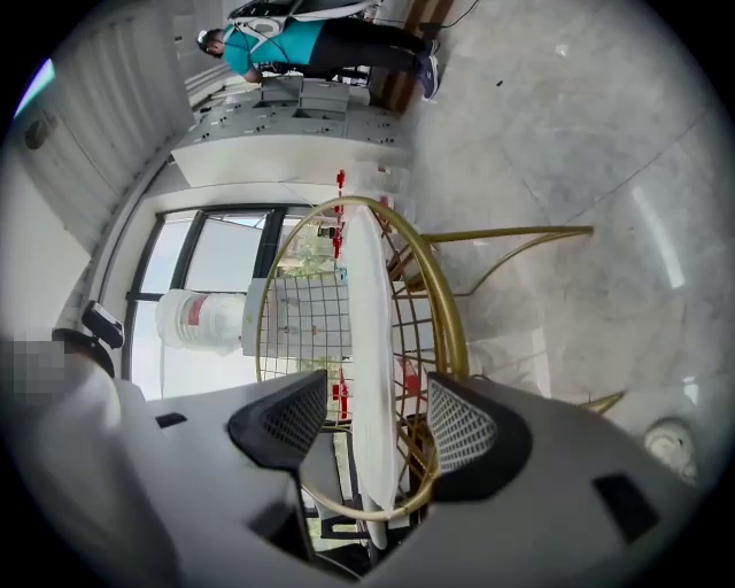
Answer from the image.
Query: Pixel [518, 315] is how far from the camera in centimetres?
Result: About 43.2 centimetres
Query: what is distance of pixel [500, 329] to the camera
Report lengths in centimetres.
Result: About 49.3 centimetres
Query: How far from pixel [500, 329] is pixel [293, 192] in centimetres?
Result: About 164.5 centimetres
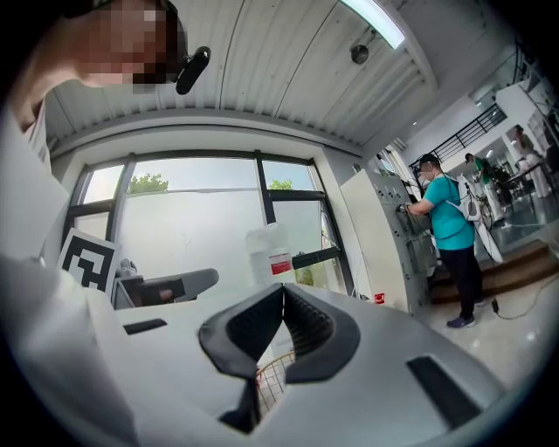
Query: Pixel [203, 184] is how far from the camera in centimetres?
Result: About 131.0 centimetres
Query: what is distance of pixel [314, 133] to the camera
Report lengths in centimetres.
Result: About 167.9 centimetres
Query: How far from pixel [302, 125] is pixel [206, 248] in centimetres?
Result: About 197.5 centimetres
